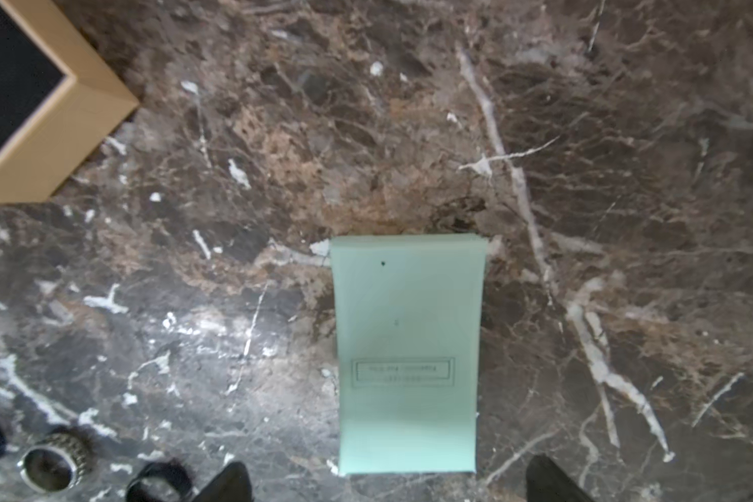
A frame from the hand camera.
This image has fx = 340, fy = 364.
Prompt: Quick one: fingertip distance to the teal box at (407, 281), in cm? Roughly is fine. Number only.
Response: 5

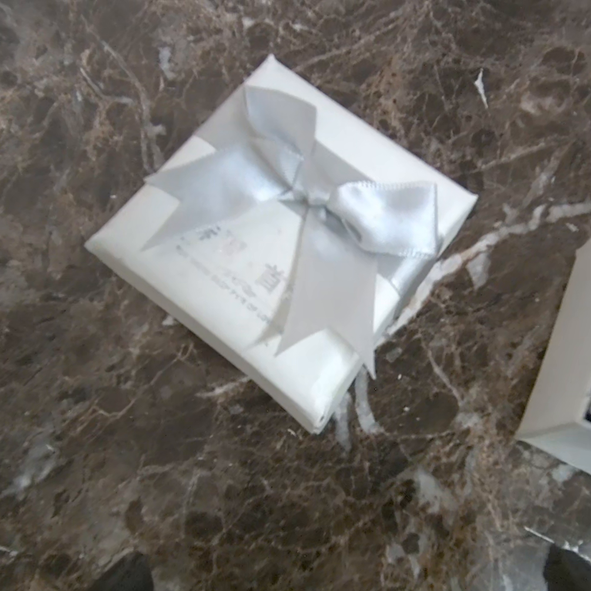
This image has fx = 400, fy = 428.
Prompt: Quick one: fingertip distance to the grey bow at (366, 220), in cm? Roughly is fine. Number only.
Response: 8

